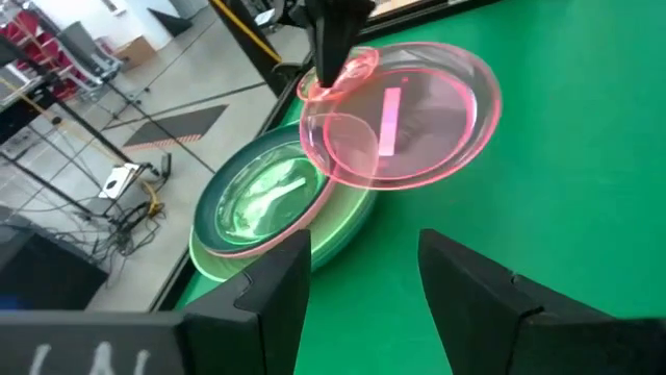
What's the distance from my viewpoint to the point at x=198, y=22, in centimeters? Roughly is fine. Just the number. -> 579
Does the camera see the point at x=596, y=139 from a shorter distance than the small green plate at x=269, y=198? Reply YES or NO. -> YES
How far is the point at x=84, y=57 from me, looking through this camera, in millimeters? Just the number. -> 4364
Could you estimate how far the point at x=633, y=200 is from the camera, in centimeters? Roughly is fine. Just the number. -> 25
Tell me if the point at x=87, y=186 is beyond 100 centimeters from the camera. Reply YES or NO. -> YES
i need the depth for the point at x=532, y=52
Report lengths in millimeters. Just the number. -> 421
